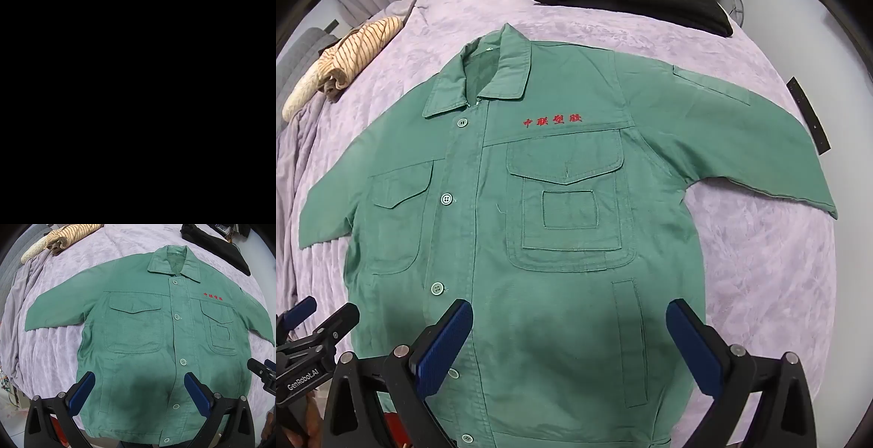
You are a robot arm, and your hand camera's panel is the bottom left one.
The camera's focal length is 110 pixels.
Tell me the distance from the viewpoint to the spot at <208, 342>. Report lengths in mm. around 194 millimetres
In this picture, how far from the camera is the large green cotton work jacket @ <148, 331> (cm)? around 20.9 centimetres
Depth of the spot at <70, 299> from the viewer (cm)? around 25.2 centimetres
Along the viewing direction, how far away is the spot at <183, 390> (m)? around 0.167 metres
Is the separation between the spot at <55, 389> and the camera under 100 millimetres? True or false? false
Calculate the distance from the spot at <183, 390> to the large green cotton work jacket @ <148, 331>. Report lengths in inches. around 5.3 inches
